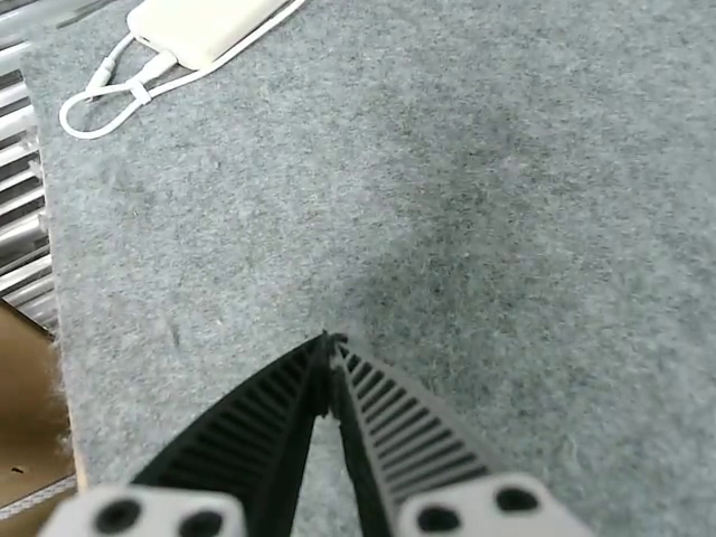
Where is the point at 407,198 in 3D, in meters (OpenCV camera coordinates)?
(0.020, -0.029, 0.208)

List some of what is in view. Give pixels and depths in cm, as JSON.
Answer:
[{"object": "white power bank", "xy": [196, 22], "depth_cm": 24.6}]

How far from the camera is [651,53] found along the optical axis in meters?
0.22

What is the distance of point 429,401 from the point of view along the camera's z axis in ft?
0.34

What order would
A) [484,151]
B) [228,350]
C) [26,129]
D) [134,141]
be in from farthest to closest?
1. [26,129]
2. [134,141]
3. [484,151]
4. [228,350]

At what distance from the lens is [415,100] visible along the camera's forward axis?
0.23m

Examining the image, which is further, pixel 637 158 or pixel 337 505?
pixel 637 158

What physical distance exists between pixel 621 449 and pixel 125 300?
7.03 inches

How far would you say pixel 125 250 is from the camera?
0.21 metres

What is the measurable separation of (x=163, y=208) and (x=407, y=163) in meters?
0.11

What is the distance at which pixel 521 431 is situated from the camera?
15.9 cm

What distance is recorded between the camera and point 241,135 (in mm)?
238

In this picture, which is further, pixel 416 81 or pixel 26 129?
pixel 26 129

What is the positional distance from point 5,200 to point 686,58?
39.1 centimetres

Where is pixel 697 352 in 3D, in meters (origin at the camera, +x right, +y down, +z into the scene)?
(0.108, 0.027, 0.161)

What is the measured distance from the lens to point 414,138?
223 millimetres

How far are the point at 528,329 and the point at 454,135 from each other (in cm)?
9.3

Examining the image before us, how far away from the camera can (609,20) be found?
0.24 m
